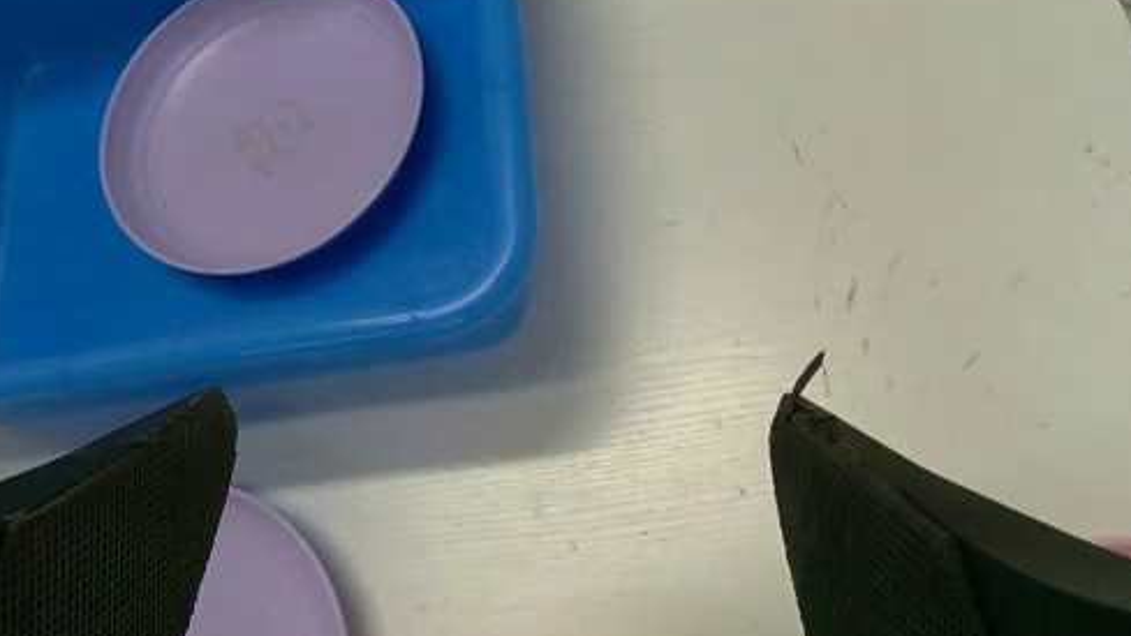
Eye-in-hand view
(1) How much is the width of the purple plate @ <262, 116>?
Solution: About 19.9 cm
